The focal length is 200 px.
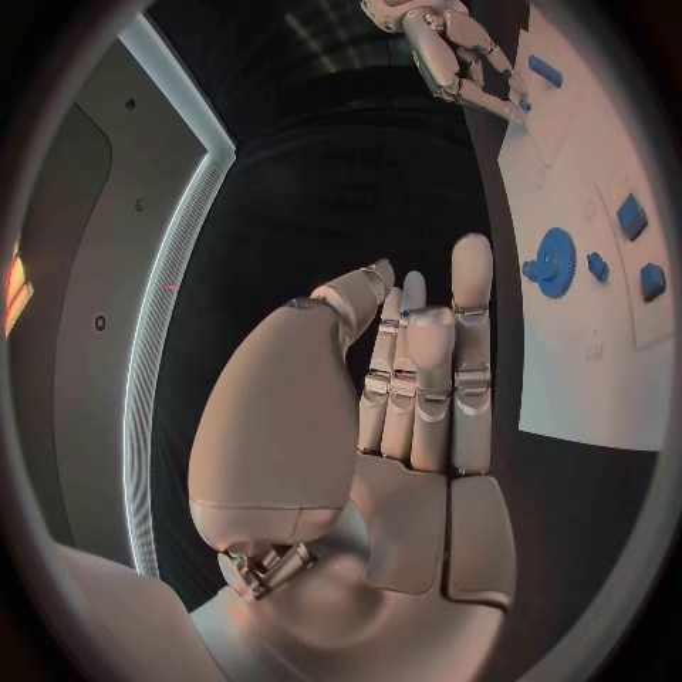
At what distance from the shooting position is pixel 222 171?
1.19 m

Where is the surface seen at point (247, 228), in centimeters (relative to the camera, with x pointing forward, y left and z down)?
(100.4, 57.1, -54.6)

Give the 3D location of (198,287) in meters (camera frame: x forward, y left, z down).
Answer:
(1.048, 0.956, -0.286)

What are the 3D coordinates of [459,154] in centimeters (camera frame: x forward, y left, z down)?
(73.9, -62.5, -80.8)

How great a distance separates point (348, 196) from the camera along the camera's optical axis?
33.68 inches

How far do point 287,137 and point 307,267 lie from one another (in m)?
0.97

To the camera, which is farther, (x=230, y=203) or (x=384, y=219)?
(x=230, y=203)

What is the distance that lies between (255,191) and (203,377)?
985 millimetres

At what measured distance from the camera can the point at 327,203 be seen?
881mm

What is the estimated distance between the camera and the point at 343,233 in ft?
2.73

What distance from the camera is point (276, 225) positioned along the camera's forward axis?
3.103 ft

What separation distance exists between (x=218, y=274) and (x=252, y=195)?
473 millimetres

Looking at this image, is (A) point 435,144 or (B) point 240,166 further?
(B) point 240,166

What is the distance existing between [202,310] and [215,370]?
337 millimetres

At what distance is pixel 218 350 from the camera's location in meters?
0.93

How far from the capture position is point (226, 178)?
1.19 metres

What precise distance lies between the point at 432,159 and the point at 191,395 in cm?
172.2

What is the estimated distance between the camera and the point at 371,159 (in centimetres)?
85.7

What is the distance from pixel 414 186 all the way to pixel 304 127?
36.20 inches

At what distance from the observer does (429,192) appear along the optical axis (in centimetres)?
75.4

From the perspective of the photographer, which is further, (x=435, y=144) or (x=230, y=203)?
(x=230, y=203)
